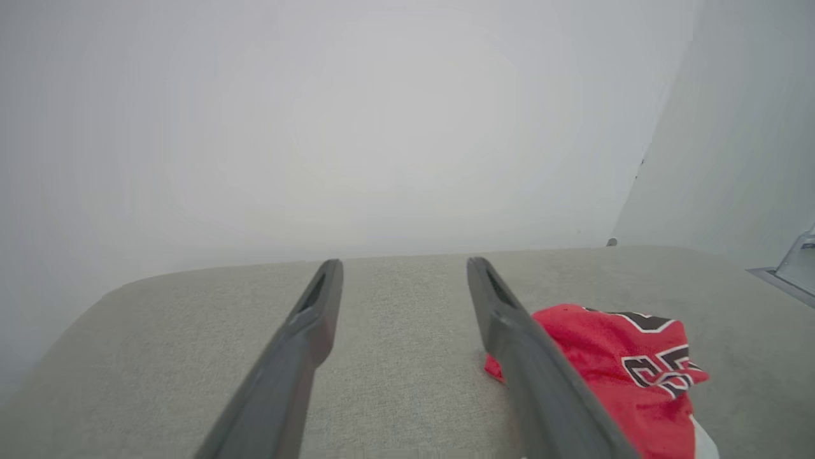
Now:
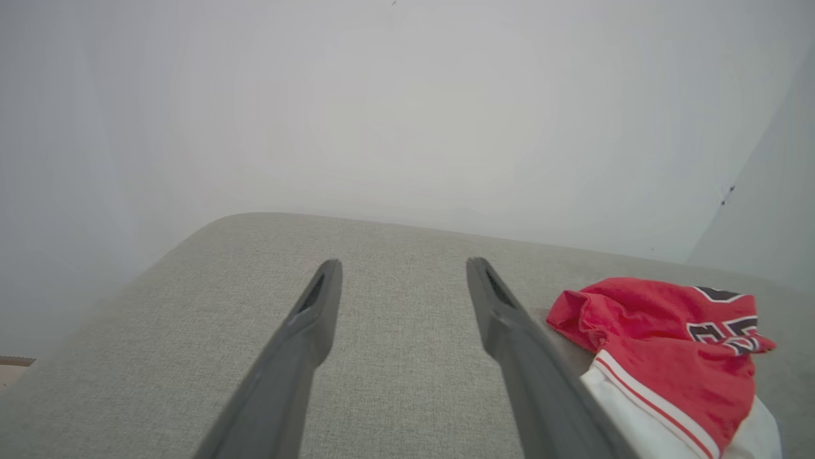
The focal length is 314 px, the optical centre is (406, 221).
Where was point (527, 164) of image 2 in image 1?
[451, 174]
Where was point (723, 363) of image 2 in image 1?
[661, 409]
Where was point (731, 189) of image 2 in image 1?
[640, 165]
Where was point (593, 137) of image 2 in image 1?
[510, 138]
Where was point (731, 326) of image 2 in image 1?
[664, 358]
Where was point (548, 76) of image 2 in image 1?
[458, 82]
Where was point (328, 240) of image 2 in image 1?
[236, 308]
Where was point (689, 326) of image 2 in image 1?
[624, 361]
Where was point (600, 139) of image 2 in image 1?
[517, 139]
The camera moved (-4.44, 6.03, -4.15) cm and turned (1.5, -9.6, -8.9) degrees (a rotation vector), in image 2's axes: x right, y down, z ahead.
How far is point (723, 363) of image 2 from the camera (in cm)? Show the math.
In image 1: (661, 409)
Lens distortion: too large to triangulate
Depth by eye ~ 21.4 cm
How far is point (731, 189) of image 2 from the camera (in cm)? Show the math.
In image 1: (640, 165)
Lens distortion: too large to triangulate
Depth by eye ~ 73.2 cm
